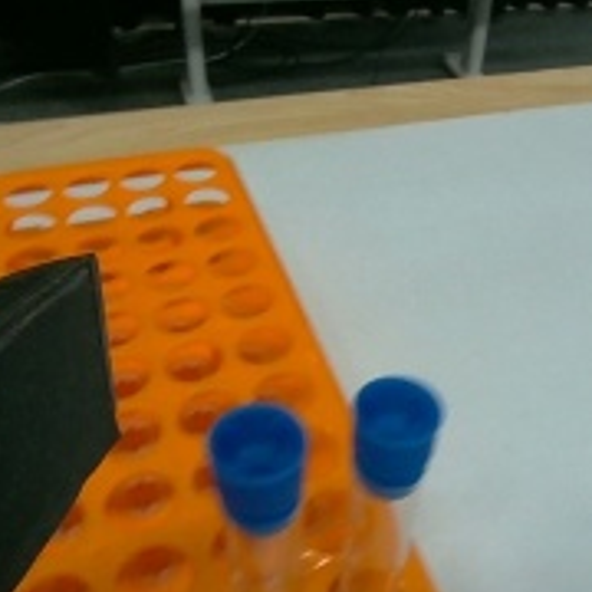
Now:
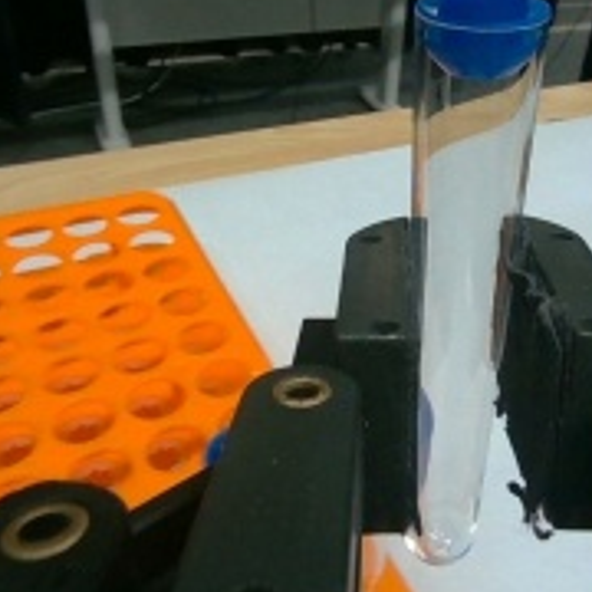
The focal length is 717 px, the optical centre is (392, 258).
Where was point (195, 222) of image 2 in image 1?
[252, 182]
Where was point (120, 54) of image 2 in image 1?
[208, 11]
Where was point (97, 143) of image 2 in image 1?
[180, 98]
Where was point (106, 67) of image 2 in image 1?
[194, 24]
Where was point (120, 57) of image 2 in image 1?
[207, 15]
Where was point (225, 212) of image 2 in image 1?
[286, 173]
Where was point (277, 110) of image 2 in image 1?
[359, 74]
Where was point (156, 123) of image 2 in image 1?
[239, 81]
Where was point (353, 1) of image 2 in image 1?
out of view
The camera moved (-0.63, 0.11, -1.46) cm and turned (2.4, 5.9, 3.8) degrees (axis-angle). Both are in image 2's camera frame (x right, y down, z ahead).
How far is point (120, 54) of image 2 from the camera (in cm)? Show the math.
In image 1: (208, 11)
Lens distortion: small
Corrected for the turn = (208, 11) rotated by (-2.4, -5.9, -3.8) degrees = (114, 52)
Disparity in x = 114 - 120 = -6 px, too small to triangulate
Estimated depth: about 208.5 cm
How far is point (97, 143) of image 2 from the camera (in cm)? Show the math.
In image 1: (180, 98)
Lens distortion: small
Corrected for the turn = (180, 98) rotated by (-2.4, -5.9, -3.8) degrees = (89, 141)
Disparity in x = 89 - 97 = -8 px, too small to triangulate
Estimated depth: about 176.3 cm
